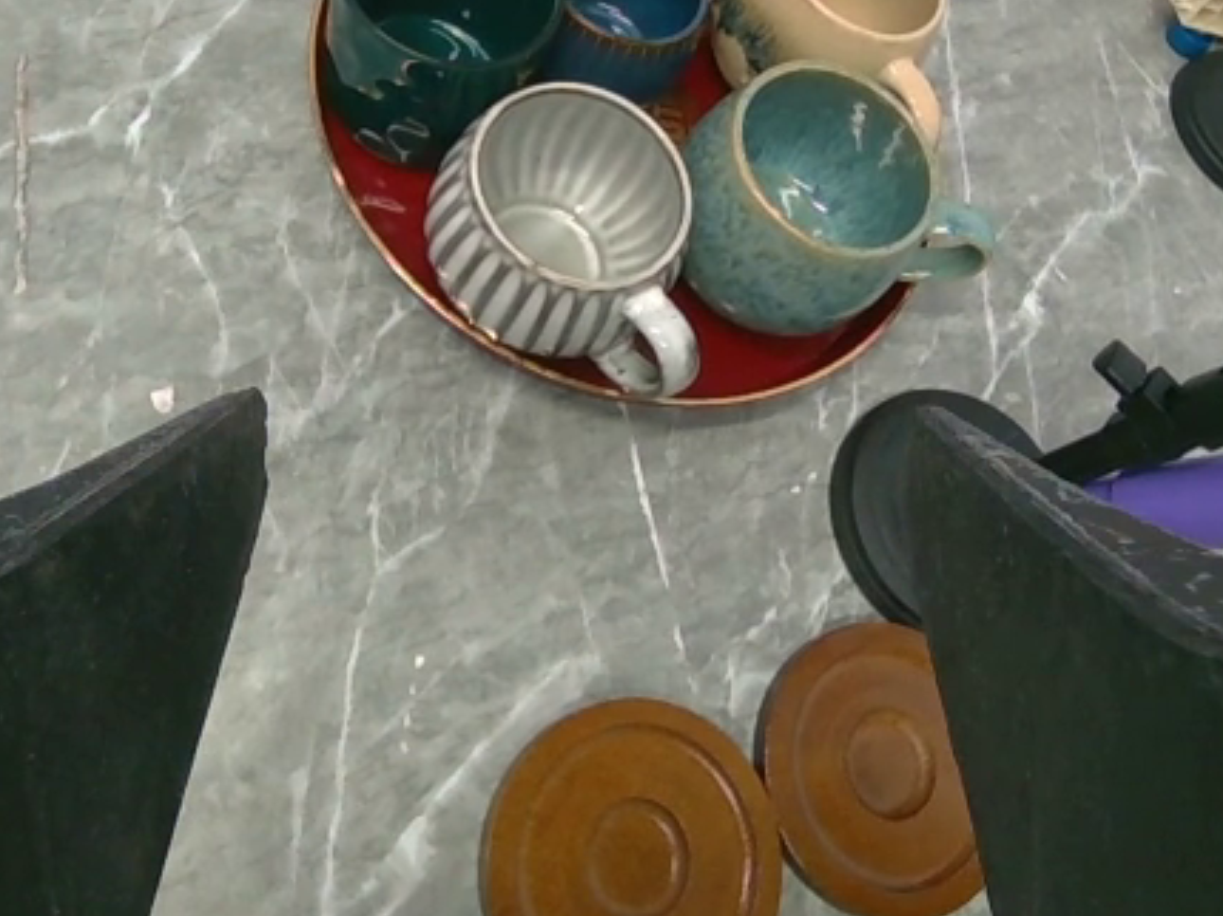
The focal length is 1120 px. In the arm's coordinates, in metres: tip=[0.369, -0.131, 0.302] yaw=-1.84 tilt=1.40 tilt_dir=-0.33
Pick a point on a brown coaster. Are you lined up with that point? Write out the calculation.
Brown coaster: at (632, 840)
Where the gripper would land if it went straight down: (343, 718)
Error right in the image ≈ 0.104 m
Error up in the image ≈ -0.036 m
Image right, in the arm's axes = (cos(yaw), sin(yaw)) = (cos(-1.84), sin(-1.84)) = (-0.266, -0.964)
Image up, in the arm's axes = (-sin(yaw), cos(yaw)) = (0.964, -0.266)
Move = error right × image right + error up × image up = 0.104 × (-0.266, -0.964) + (-0.036) × (0.964, -0.266) = (-0.062, -0.091) m
New position = tip + move = (0.369, -0.131) + (-0.062, -0.091) = (0.307, -0.222) m
Distance to move = √((-0.062)² + (-0.091)²) = 0.110 m
Lined up (within 0.02 m)? 0.110 ≥ 0.02, so no
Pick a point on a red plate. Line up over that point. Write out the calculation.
Red plate: at (746, 365)
Where the gripper would land if it went straight down: (343, 718)
Error right in the image ≈ 0.149 m
Error up in the image ≈ 0.150 m
Image right, in the arm's axes = (cos(yaw), sin(yaw)) = (cos(-1.84), sin(-1.84)) = (-0.266, -0.964)
Image up, in the arm's axes = (-sin(yaw), cos(yaw)) = (0.964, -0.266)
Move = error right × image right + error up × image up = 0.149 × (-0.266, -0.964) + 0.150 × (0.964, -0.266) = (0.105, -0.184) m
New position = tip + move = (0.369, -0.131) + (0.105, -0.184) = (0.474, -0.315) m
Distance to move = √(0.105² + (-0.184)²) = 0.212 m
Already lined up (within 0.02 m)? 0.212 ≥ 0.02, so no
